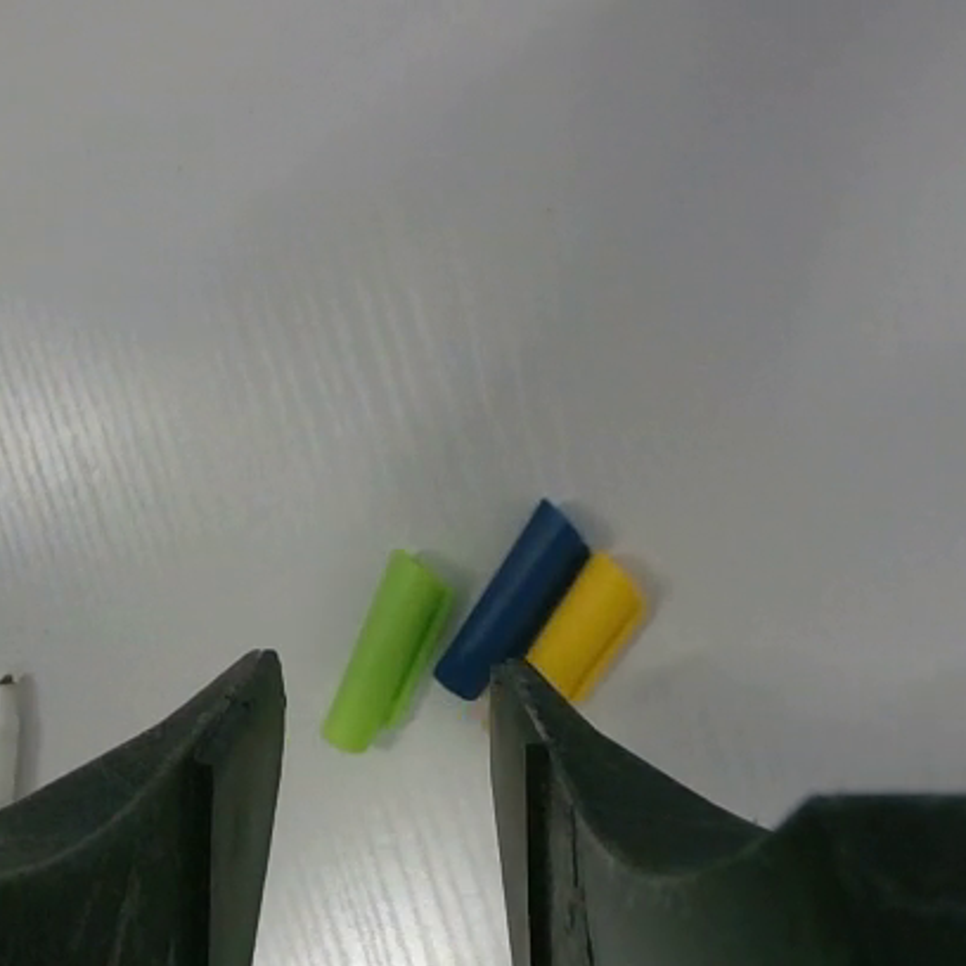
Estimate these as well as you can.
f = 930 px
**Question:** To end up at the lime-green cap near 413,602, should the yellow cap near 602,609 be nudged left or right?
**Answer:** Left

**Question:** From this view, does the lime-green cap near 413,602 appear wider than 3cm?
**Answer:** No

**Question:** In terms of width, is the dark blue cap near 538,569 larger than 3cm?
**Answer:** No

